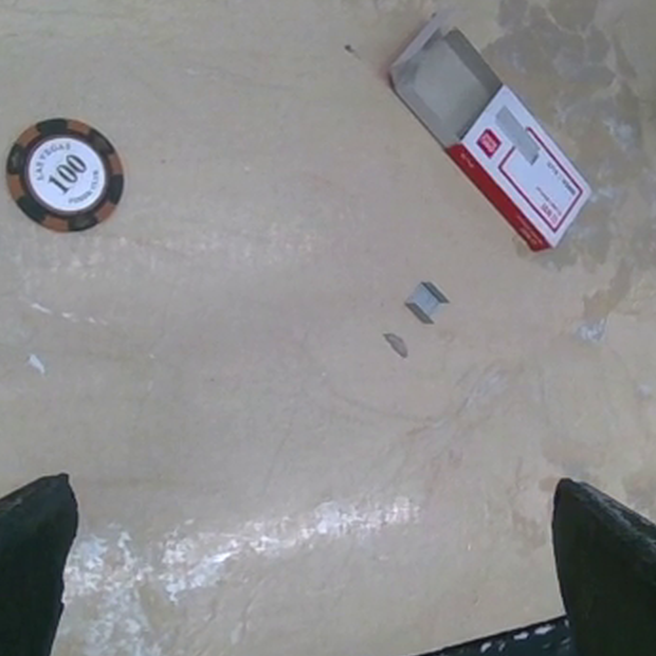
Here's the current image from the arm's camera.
distant one of the poker chip at <63, 164>, the red-and-white box at <503, 150>:
the red-and-white box
the red-and-white box at <503, 150> length:
107 millimetres
the poker chip at <63, 164> width across:
39 millimetres
point-to-point distance the red-and-white box at <503, 150>–the poker chip at <63, 164>:
184 millimetres
